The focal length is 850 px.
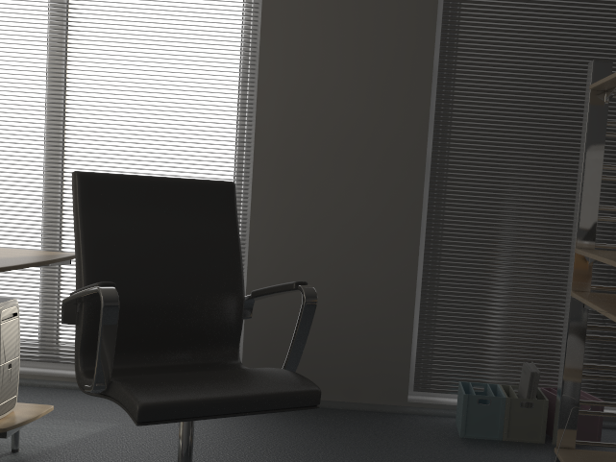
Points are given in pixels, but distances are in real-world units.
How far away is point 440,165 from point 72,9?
1.87 m

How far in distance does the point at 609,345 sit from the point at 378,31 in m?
1.84

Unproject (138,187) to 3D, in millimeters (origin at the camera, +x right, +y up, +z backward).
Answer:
(-487, 123, -2518)

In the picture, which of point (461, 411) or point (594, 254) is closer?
point (594, 254)

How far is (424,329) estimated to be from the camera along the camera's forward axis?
13.3ft

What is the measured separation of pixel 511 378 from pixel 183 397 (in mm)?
2395

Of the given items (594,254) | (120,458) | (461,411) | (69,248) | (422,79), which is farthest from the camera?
(69,248)

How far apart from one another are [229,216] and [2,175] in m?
1.98

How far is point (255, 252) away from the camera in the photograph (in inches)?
159

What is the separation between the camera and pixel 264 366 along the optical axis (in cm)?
405

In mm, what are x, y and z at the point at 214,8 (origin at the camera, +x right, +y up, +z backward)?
(-440, 1061, -4173)

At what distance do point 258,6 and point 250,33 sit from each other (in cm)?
16

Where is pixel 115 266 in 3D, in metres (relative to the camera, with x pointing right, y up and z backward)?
(-0.53, -0.10, -2.42)

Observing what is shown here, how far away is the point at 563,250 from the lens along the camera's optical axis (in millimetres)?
3966

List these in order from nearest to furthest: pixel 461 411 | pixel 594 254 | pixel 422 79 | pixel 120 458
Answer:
pixel 594 254, pixel 120 458, pixel 461 411, pixel 422 79

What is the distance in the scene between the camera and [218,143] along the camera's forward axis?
13.8 feet

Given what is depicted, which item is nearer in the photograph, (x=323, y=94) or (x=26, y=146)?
(x=323, y=94)

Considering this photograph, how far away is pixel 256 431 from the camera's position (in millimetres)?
3577

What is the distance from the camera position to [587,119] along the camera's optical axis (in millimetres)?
3027

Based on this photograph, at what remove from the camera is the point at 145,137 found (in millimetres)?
4237

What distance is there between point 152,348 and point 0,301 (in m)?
0.92

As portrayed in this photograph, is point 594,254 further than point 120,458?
No

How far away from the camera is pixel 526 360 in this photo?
4010 millimetres
